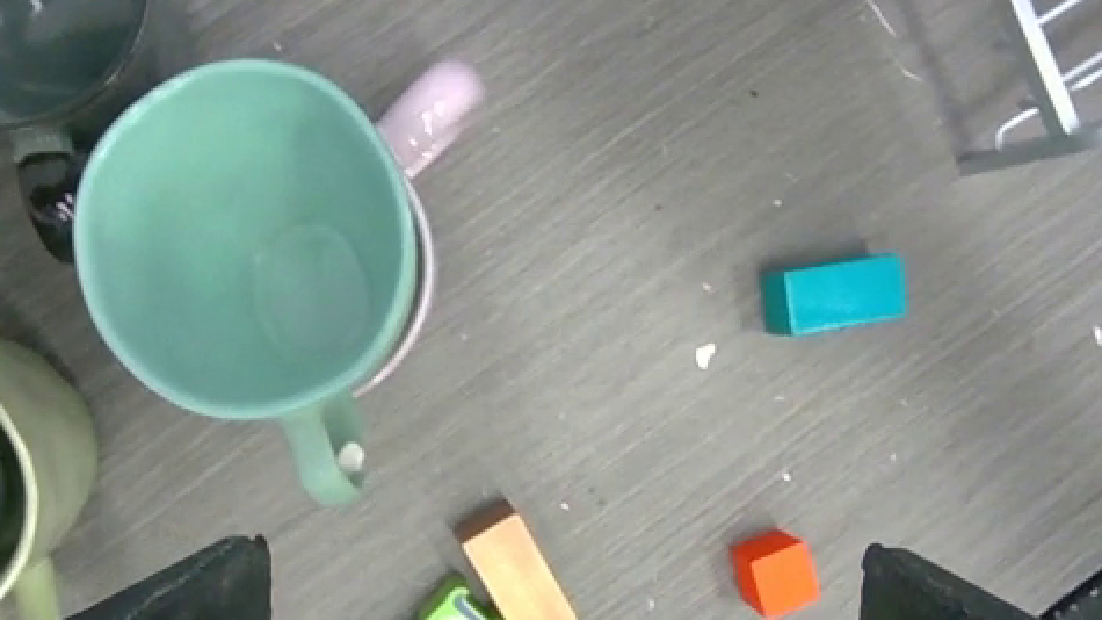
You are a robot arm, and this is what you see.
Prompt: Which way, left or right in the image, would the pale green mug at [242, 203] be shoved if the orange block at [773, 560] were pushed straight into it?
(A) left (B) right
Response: (A) left

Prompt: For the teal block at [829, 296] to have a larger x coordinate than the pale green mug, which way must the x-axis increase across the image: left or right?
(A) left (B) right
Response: (B) right

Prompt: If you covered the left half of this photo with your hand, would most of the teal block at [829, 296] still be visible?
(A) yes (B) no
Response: (A) yes

